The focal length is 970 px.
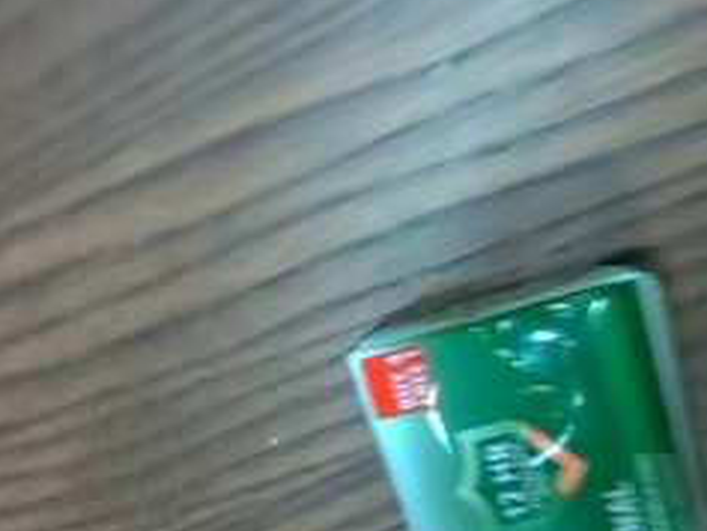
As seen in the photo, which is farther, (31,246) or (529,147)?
(31,246)

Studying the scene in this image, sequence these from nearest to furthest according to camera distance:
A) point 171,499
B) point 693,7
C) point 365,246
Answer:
1. point 693,7
2. point 365,246
3. point 171,499

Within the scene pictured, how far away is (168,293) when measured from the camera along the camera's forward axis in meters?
0.203

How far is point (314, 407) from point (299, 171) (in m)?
0.047

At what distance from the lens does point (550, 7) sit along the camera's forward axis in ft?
0.564

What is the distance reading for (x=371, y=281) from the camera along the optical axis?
191 mm

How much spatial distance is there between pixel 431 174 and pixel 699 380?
0.064 metres

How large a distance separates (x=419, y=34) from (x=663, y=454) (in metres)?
0.086

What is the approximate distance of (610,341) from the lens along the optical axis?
15.5cm

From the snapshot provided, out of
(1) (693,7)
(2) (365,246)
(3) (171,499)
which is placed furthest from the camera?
(3) (171,499)

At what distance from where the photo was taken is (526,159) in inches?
7.00

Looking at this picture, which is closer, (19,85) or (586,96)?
(586,96)

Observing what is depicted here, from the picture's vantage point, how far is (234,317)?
0.657ft

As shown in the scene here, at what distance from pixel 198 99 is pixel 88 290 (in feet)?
0.149

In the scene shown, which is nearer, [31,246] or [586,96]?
[586,96]

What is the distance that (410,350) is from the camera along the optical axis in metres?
0.167

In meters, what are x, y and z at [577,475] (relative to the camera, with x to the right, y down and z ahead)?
(0.038, 0.036, 0.159)

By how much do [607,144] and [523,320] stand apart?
39 mm

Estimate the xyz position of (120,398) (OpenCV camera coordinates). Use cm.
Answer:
(-4.6, 2.8, 21.1)

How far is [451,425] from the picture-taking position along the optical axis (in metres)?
0.164

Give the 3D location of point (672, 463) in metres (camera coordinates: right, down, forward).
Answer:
(0.054, 0.034, 0.156)

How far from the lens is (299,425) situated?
0.660 ft

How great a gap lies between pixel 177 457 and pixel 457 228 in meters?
0.078
